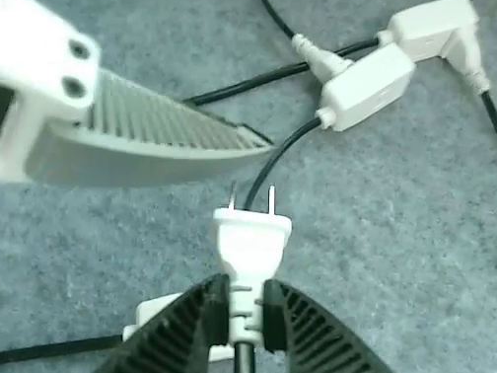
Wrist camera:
Looking at this photo, what's the depth of the white plug at column 377, row 80? (in inches)
8.9
How much length does the white plug at column 377, row 80 have? (in inches)
2.2
